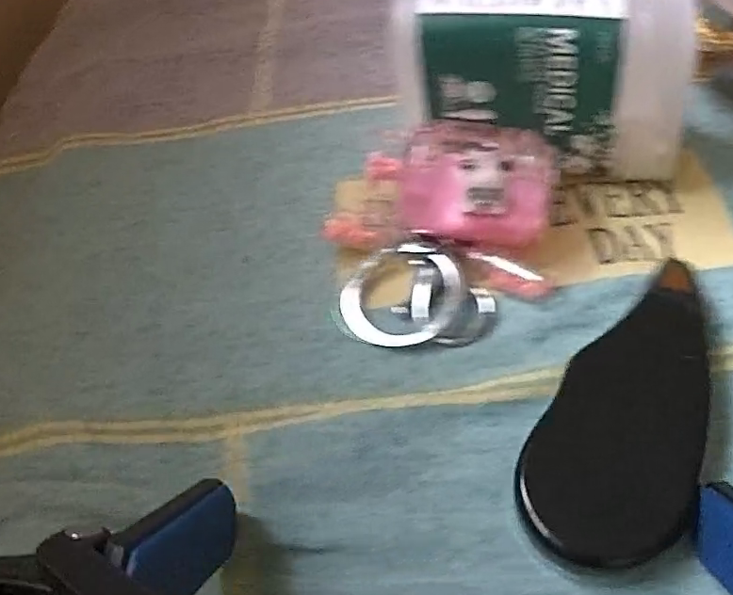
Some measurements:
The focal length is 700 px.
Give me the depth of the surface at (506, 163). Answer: 180mm.
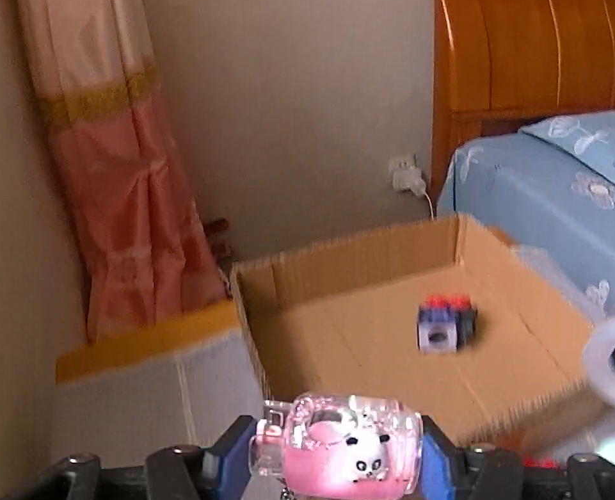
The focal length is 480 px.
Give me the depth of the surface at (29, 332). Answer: 522mm.
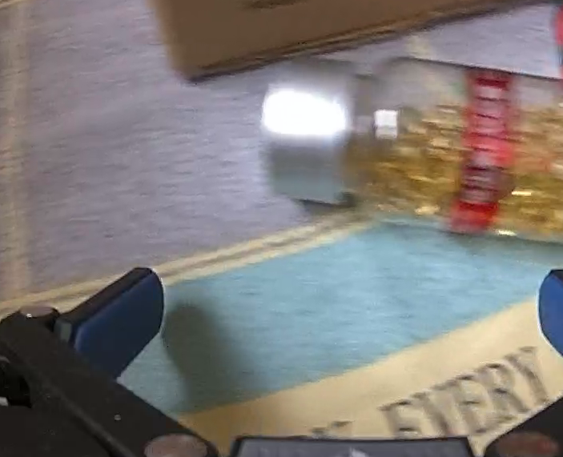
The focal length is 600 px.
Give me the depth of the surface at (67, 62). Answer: 212mm.
